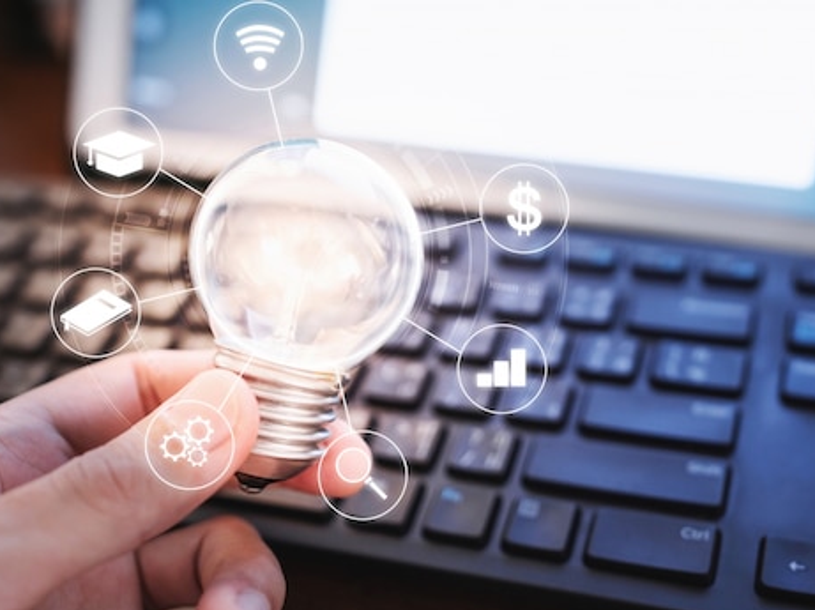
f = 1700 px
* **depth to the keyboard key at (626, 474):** 39.9 cm
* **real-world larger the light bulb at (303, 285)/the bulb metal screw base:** the light bulb
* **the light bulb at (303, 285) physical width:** 4.7 cm
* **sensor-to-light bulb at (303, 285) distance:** 35.2 cm
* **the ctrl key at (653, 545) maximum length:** 2.9 cm
